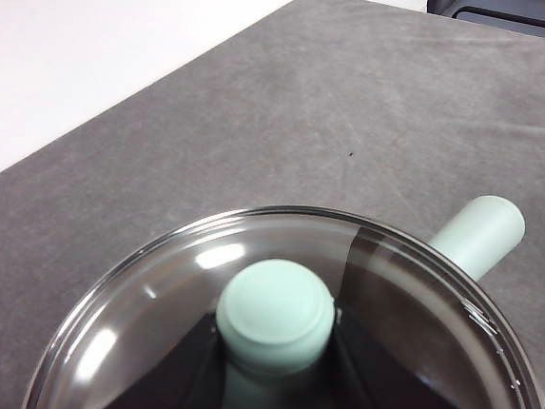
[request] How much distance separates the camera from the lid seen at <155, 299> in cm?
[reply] 17.8cm
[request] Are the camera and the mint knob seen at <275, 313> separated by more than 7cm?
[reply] yep
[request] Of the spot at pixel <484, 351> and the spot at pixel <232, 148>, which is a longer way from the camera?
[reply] the spot at pixel <232, 148>
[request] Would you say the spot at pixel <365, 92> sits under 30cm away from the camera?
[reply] nope
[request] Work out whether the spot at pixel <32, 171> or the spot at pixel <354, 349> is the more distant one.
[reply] the spot at pixel <32, 171>
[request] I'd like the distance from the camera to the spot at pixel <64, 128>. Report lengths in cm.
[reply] 49.9cm
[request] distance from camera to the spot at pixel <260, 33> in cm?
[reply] 66.4cm
